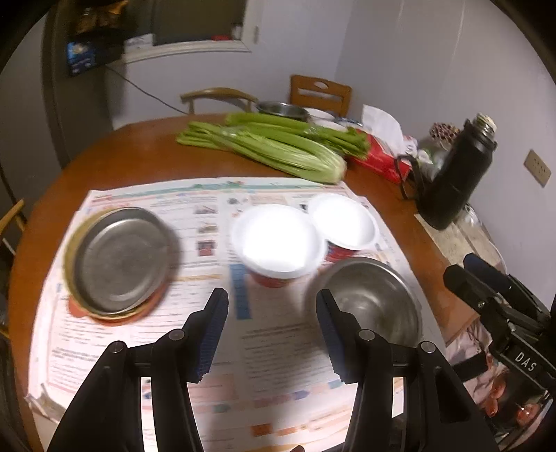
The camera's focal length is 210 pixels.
Q: How far away from the viewer does the spot at pixel (x=435, y=145) sit in mm? Tell me briefly.
A: Seen from the camera, the spot at pixel (x=435, y=145) lies at a depth of 584 mm.
Q: Depth reading at the spot at pixel (x=371, y=285) in mm? Tell me briefly.
A: In camera coordinates, the spot at pixel (x=371, y=285) has a depth of 253 mm.
Q: Distance of the spot at pixel (x=310, y=417) from the lens in mm? Tell me briefly.
A: The range from the camera to the spot at pixel (x=310, y=417) is 158 mm.
